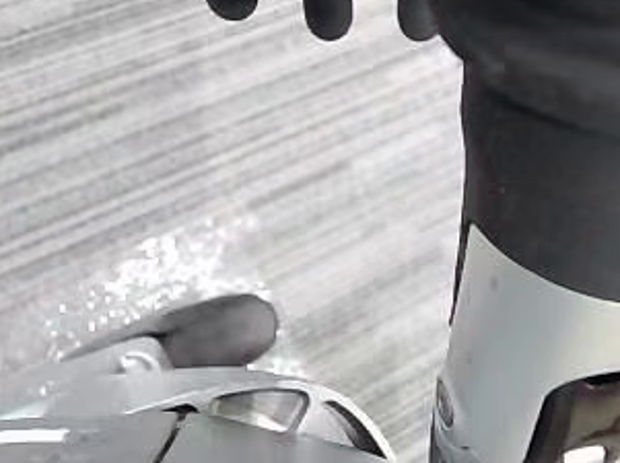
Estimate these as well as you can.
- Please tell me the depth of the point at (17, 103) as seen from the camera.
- 55.3 cm
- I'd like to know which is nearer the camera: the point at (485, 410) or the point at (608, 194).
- The point at (608, 194)
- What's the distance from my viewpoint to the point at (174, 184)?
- 56.4 cm
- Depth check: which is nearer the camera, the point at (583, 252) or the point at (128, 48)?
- The point at (583, 252)
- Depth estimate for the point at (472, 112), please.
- 6.7 cm
